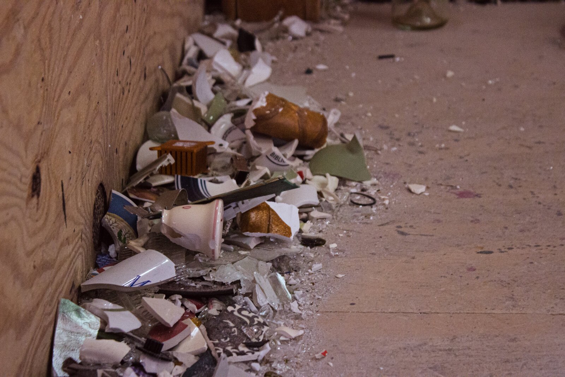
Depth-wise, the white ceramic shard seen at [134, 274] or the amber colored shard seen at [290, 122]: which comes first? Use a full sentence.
When the white ceramic shard seen at [134, 274] and the amber colored shard seen at [290, 122] are compared by distance to the camera, the closer is the white ceramic shard.
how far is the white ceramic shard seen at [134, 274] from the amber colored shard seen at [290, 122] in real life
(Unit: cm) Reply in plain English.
Straight-line distance, the amber colored shard seen at [290, 122] to the white ceramic shard seen at [134, 274]: 35.9 centimeters.
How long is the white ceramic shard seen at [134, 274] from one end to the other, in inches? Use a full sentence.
Measured along its longest side, the white ceramic shard seen at [134, 274] is about 4.0 inches.
